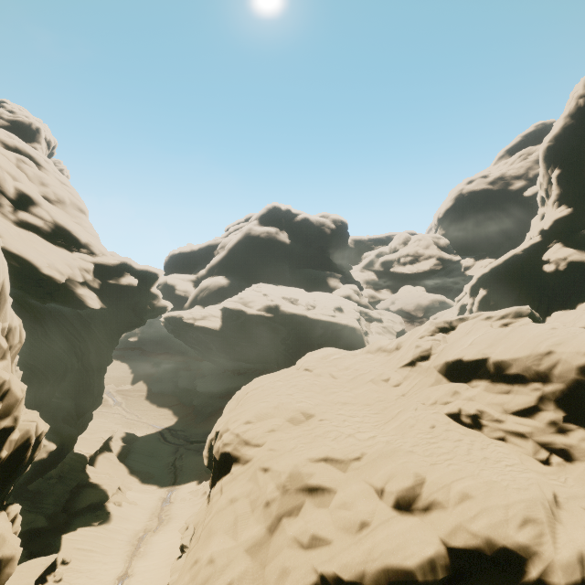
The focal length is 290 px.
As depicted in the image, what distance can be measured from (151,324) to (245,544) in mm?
68558

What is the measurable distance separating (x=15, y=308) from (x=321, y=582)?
26.6 m

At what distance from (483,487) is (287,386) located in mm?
10673

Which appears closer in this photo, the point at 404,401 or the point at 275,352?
the point at 404,401

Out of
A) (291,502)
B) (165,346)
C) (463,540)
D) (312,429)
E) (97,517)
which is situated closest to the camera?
(463,540)

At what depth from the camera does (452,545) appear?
8359 millimetres

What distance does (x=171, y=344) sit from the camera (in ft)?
213

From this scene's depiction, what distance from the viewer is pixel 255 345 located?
48.3 meters

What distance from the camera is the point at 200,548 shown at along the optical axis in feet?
32.9

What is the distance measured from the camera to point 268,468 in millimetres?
11836

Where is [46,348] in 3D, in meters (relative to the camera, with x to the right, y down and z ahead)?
(-18.92, 4.32, 22.47)

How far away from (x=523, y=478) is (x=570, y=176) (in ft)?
151

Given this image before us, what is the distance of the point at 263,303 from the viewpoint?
160ft

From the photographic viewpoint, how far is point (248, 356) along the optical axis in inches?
1953

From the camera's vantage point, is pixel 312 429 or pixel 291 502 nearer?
pixel 291 502

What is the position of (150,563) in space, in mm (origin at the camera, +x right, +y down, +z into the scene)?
(-8701, 16591, 17906)

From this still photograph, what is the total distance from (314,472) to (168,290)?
73411 mm

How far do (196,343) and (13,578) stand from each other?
35.3 metres

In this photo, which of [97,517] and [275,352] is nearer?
[97,517]

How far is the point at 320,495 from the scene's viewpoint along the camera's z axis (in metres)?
10.5

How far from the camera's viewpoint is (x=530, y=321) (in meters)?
17.5

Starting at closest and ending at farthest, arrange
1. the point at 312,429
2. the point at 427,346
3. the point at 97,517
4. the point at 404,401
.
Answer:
the point at 312,429, the point at 404,401, the point at 427,346, the point at 97,517

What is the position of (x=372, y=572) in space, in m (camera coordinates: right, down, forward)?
(2.25, 7.89, 8.24)
